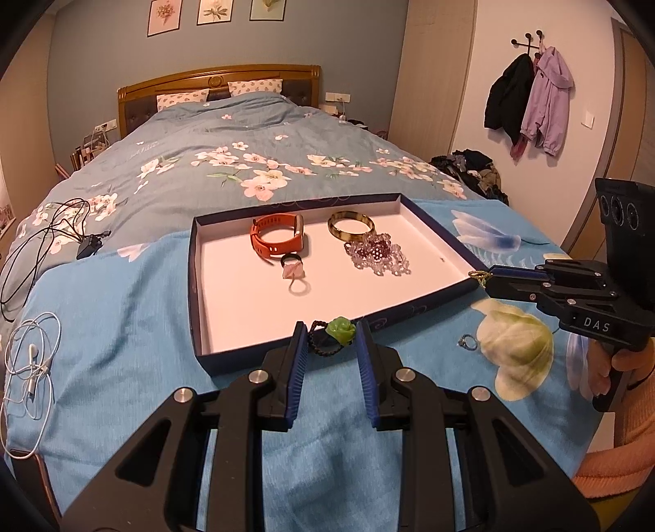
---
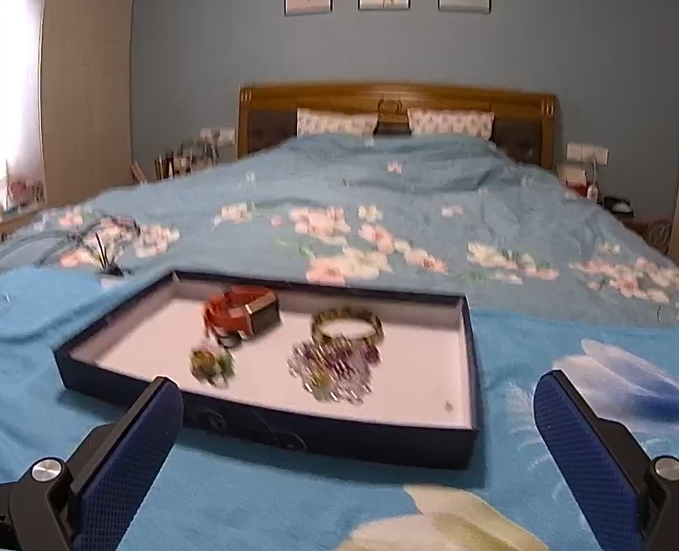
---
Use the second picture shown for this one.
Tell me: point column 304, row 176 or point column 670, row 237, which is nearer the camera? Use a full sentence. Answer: For point column 304, row 176 versus point column 670, row 237, closer to the camera is point column 304, row 176.
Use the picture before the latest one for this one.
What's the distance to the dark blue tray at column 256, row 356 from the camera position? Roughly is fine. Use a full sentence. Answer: The camera sees the dark blue tray at column 256, row 356 at a depth of 16 centimeters.
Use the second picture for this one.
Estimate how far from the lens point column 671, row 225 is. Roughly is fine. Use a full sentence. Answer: The distance between the camera and point column 671, row 225 comes out to 206 centimeters.
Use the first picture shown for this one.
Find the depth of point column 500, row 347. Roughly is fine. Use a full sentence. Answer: The range from the camera to point column 500, row 347 is 20 centimeters.
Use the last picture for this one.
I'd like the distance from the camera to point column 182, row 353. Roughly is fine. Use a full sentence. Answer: The estimated depth of point column 182, row 353 from the camera is 34 centimeters.
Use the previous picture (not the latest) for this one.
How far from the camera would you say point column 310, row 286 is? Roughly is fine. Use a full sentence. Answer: From the lens, point column 310, row 286 is about 25 centimeters away.
